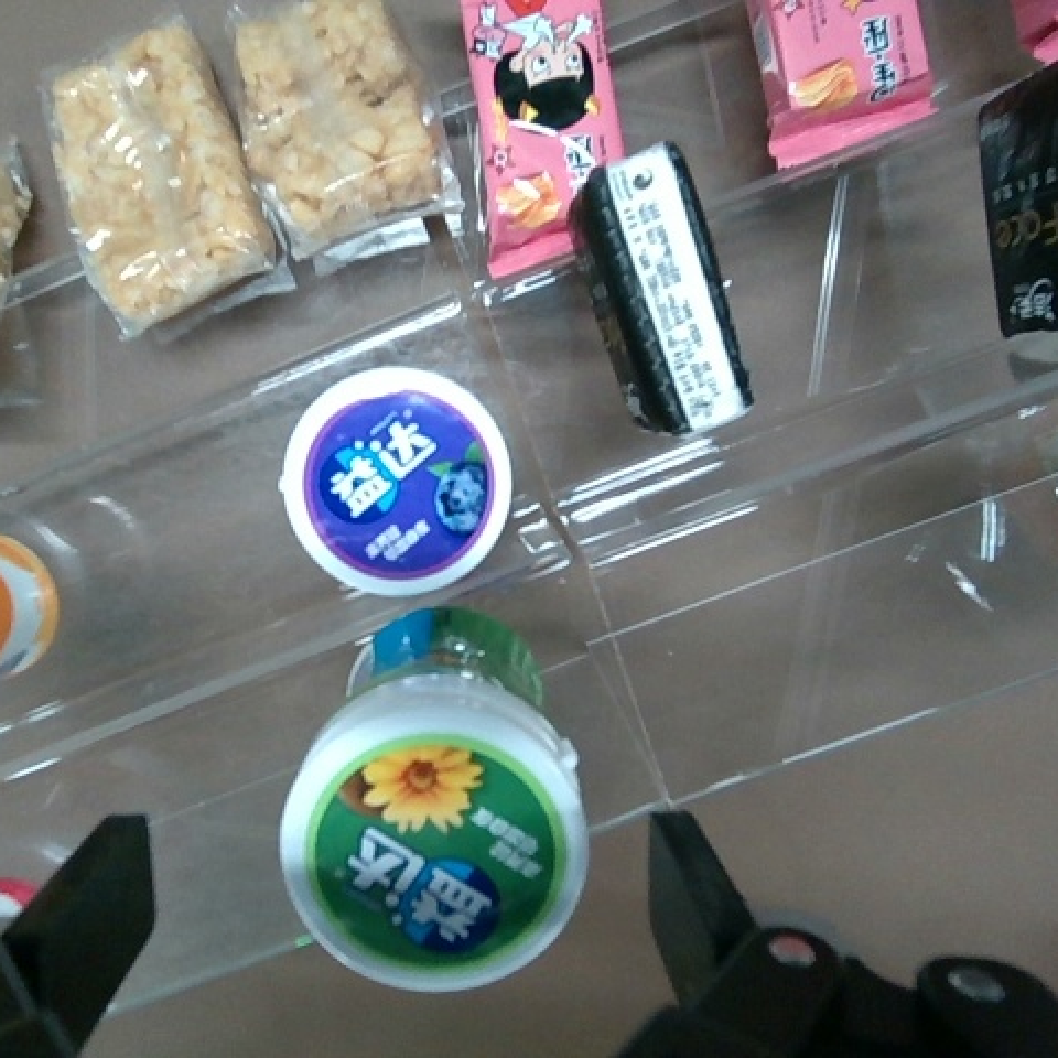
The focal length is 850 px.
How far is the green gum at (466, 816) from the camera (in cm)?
14.8
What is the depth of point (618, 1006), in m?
0.41
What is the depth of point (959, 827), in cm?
39.3
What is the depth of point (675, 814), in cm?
13.4
